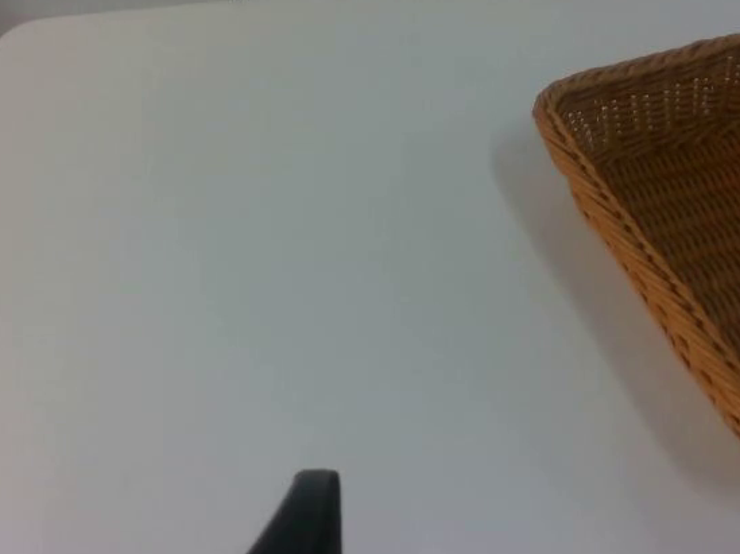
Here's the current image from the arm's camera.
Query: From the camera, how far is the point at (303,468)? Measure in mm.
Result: Somewhere near 436 mm.
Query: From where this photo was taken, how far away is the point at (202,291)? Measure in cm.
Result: 52.4 cm, roughly.
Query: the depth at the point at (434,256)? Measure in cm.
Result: Roughly 52.7 cm.
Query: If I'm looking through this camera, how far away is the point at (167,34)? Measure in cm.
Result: About 72.1 cm from the camera.
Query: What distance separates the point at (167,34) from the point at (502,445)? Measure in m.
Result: Roughly 0.479 m in a straight line.
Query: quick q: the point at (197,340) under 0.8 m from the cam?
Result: yes
